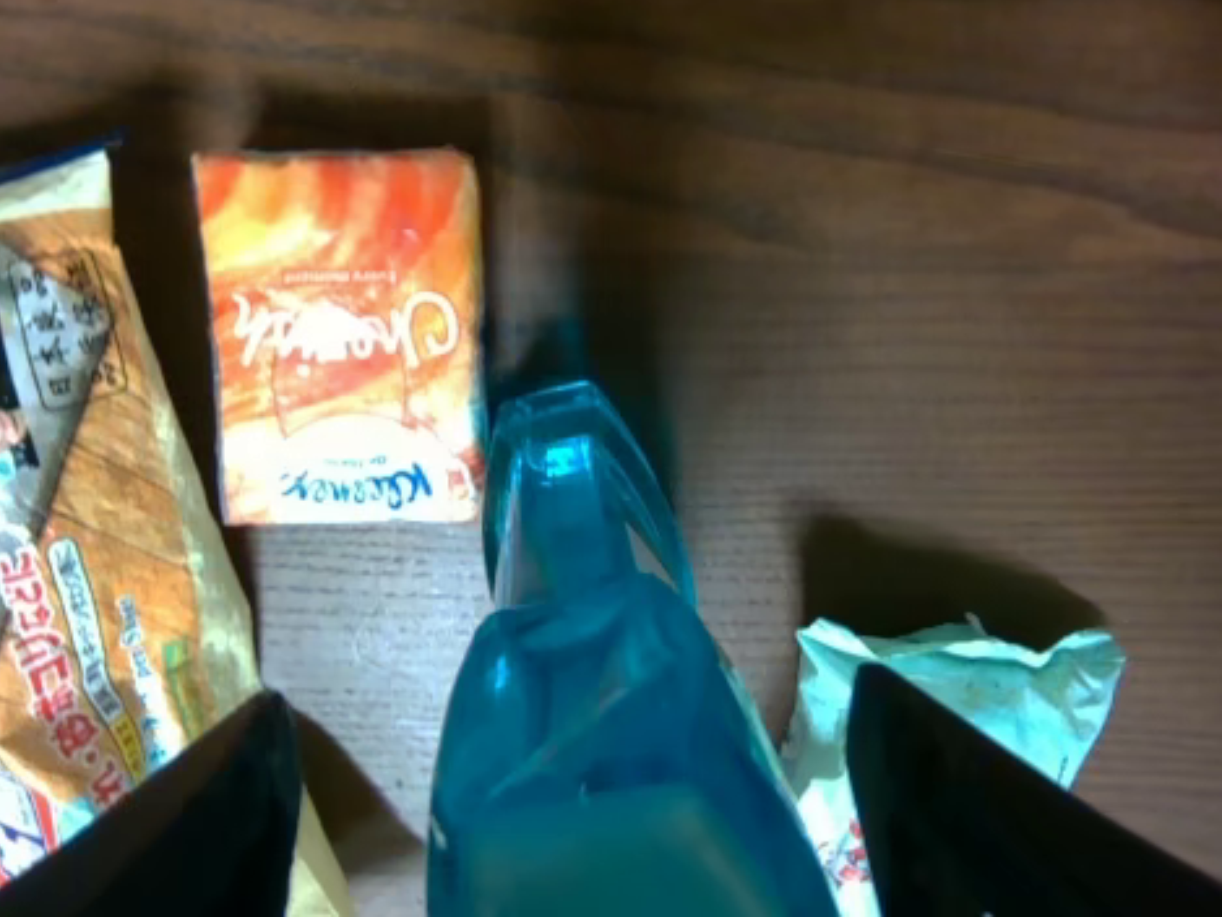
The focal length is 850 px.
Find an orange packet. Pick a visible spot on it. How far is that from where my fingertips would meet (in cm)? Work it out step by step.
Where the fingertips would meet: pixel (548, 755), depth ≈ 9.5 cm
Orange packet: pixel (340, 230), depth ≈ 15.4 cm
Ahead = object depth - fingertip depth = 15.4 - 9.5 = 5.9 cm
Right of the fingertips ≈ -3.8 cm
Down from the fingertips ≈ -7.4 cm
Total distance = √(ahead² + right² + down²) = √(5.9² + (-3.8)² + (-7.4)²) = 10.2 cm
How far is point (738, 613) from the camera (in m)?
0.205
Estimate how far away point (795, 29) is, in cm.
17.0
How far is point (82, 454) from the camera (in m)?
0.153
